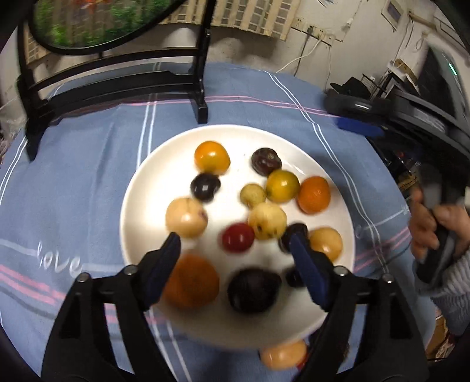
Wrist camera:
Facing the lens head-on, would the white plate at pixel column 164, row 177 be off to your left or right?
Right
Suppose the lens faces north horizontally: is the white plate at pixel column 164, row 177 more to the west or east of the image centre?
West
